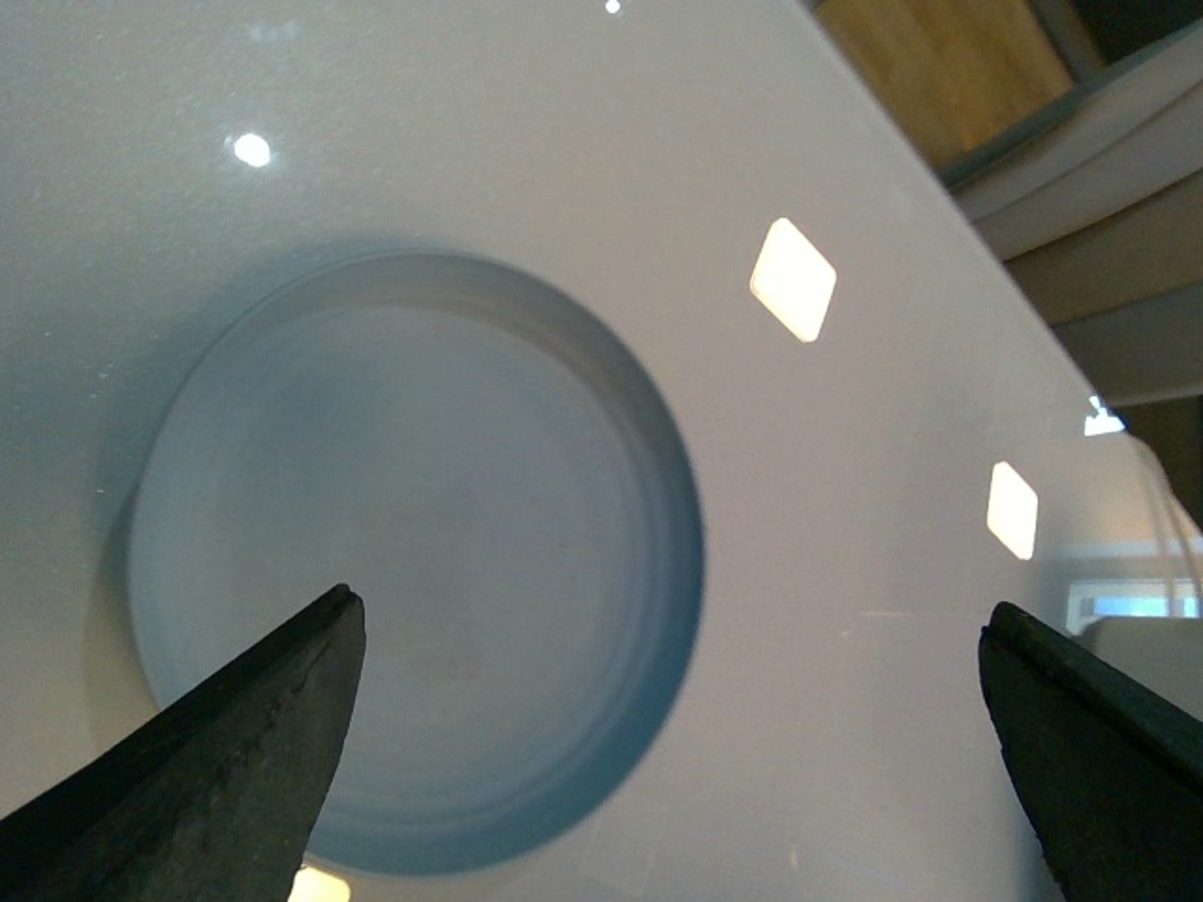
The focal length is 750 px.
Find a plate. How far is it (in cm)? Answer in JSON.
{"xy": [420, 431], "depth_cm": 27.0}
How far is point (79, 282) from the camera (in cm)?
22.1
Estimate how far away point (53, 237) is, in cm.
22.0
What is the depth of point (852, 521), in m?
0.425
